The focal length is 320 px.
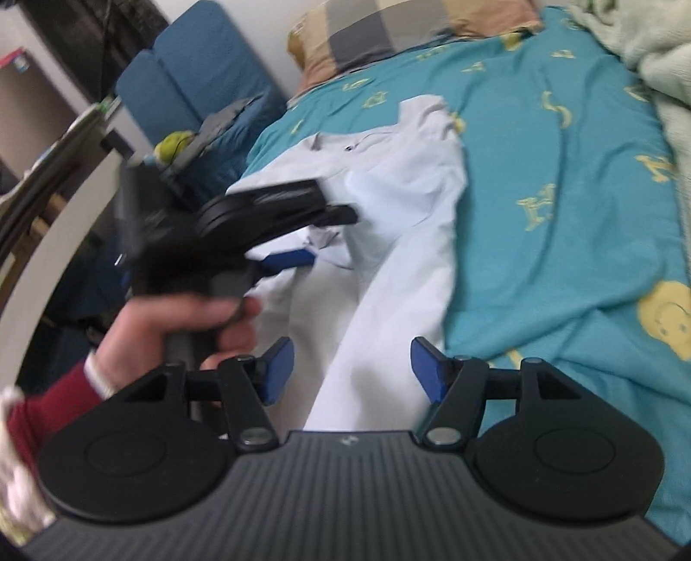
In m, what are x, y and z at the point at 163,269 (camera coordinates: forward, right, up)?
(0.174, -0.116, 0.000)

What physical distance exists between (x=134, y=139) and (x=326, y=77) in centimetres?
123.3

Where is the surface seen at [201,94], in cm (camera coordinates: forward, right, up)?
(110.4, -63.1, 73.7)

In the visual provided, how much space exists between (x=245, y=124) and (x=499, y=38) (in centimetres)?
75.6

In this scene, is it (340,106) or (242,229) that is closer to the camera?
(242,229)

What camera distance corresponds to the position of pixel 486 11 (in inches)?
21.38

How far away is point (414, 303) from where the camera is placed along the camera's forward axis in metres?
0.22

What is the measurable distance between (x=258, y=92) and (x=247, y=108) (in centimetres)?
19.0

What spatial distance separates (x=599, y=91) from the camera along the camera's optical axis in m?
0.30

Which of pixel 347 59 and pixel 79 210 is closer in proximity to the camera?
pixel 79 210

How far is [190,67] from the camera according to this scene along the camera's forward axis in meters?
1.01

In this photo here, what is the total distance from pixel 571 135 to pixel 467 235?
0.21 meters

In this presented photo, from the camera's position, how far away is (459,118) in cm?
38.3

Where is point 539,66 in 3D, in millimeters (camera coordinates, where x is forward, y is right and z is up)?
(393, 318, 342)

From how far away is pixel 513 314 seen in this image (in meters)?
0.19

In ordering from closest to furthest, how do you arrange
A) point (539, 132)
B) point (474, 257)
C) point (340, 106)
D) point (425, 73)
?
point (474, 257) → point (539, 132) → point (425, 73) → point (340, 106)

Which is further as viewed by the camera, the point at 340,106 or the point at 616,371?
the point at 340,106

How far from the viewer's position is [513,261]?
22.8 cm

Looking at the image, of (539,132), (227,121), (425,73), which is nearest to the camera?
(539,132)

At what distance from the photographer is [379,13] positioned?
0.66 metres

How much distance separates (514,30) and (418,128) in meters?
0.50

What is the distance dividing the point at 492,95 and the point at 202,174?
0.93 metres

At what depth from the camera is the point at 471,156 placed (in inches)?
12.93
